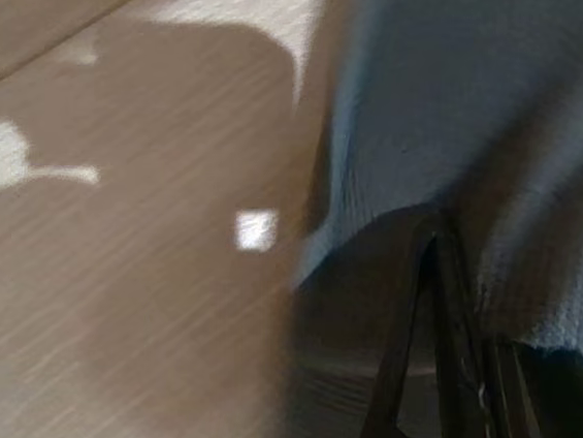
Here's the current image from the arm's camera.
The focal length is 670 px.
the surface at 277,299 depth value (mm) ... 179
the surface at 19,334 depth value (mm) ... 177
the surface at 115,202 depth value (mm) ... 178
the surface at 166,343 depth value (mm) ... 178
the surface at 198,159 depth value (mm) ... 178
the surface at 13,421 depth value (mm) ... 176
